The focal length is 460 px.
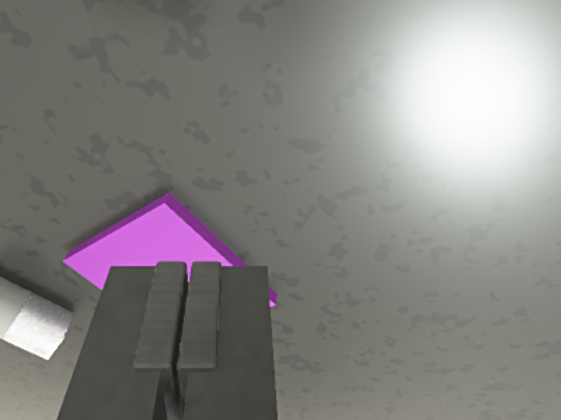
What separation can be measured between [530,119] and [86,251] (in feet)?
0.572

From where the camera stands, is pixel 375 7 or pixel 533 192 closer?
pixel 375 7

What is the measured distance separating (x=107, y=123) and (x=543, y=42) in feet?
0.438

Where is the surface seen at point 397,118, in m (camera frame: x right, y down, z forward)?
(0.036, -0.028, 0.141)

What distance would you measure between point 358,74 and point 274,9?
0.100ft

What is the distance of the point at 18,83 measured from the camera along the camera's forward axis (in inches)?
5.86

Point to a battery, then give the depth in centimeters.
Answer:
(14,314), 21.8 centimeters

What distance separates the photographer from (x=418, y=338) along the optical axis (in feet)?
0.712

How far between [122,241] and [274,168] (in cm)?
7.5

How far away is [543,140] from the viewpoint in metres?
0.141

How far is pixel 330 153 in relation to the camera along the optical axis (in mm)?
153

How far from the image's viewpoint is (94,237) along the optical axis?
197 millimetres

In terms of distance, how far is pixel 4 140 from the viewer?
0.548ft

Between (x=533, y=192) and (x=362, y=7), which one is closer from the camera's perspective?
(x=362, y=7)

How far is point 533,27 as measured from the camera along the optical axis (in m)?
0.119

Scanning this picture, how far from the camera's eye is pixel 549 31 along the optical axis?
0.392ft

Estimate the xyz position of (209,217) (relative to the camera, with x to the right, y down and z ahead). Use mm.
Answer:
(-28, 3, 181)

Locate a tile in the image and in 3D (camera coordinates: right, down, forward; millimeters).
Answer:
(152, 242), at (-53, 14, 186)
